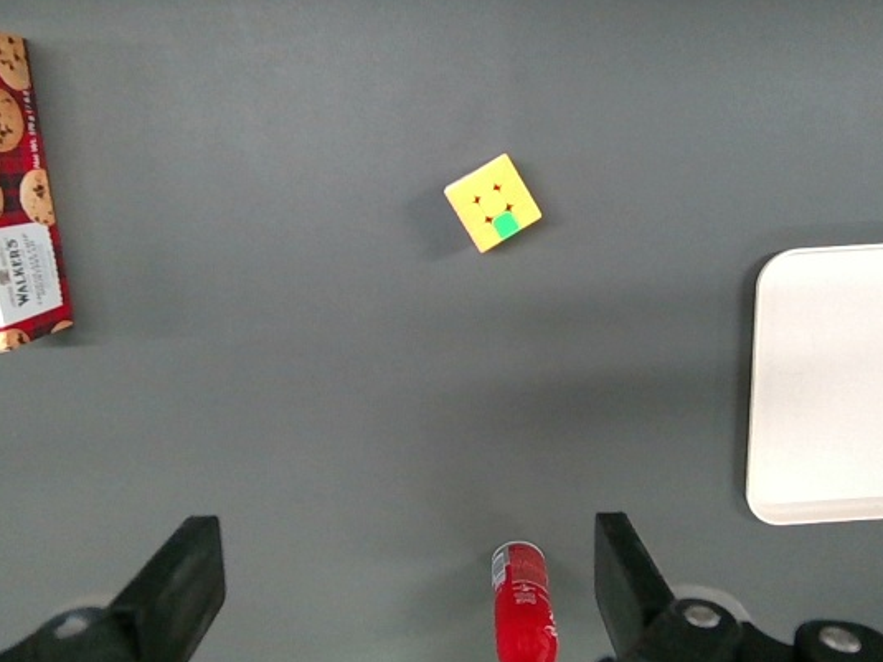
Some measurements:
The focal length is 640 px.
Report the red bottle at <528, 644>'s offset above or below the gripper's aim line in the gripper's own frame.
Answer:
down by 253 mm
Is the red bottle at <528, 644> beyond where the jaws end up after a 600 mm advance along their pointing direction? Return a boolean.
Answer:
false
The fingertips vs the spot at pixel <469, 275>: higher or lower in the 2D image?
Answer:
lower
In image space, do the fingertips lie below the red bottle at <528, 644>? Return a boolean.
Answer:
false
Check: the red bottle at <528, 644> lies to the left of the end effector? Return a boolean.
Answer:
false
